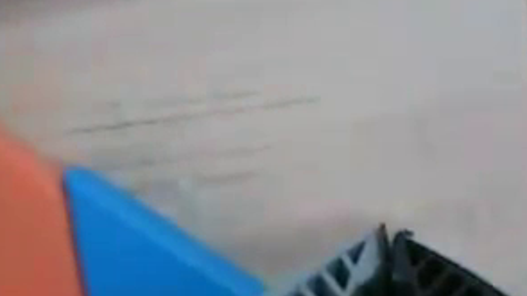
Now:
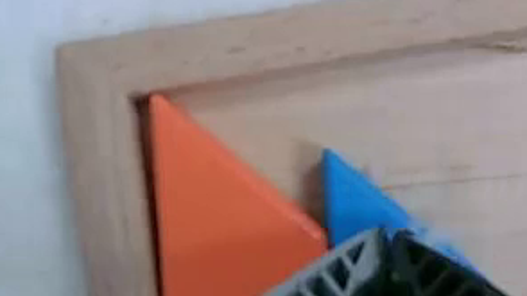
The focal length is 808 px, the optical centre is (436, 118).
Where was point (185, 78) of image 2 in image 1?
out of view
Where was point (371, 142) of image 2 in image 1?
[125, 73]
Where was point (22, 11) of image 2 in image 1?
out of view
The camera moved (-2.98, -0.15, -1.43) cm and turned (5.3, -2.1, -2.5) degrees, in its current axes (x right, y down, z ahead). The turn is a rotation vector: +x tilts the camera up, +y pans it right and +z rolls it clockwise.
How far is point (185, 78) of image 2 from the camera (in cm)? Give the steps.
Same point in image 1: out of view, so can't triangulate
Depth by eye ≈ 12.6 cm
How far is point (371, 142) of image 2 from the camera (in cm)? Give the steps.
Same point in image 1: (125, 73)
Lens distortion: small
Corrected for the turn = (125, 73) rotated by (-5.3, 2.1, 2.5) degrees = (160, 135)
Parallax in x = 160 − 371 = -211 px
Pixels from centre = 160 − 436 = -276 px
Depth = (focal length × move right − pixels from centre × move ahead) / parallax = (808 × (-2.98) − (-276) × (-1.43)) / (-211) = (-2407.84 − 394.68) / (-211) = -2802.52 / (-211) = 13.3 cm
